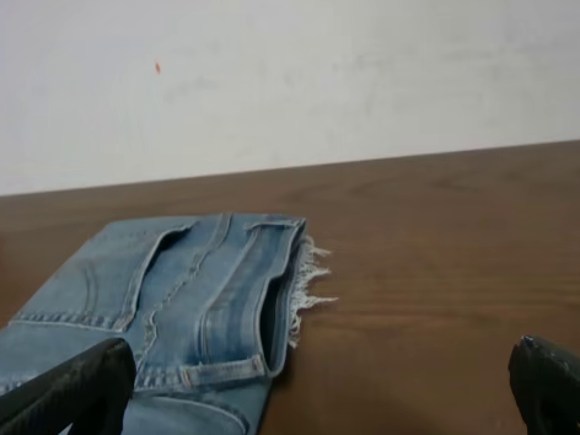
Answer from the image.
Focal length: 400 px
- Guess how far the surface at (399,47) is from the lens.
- I'd say 0.529m.
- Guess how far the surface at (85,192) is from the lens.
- I'd say 0.649m.
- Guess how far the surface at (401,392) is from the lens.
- I'd say 0.267m.
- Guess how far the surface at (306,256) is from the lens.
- I'd say 0.391m.
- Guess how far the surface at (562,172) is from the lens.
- I'd say 0.497m.
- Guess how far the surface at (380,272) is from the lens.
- I'd say 0.379m.
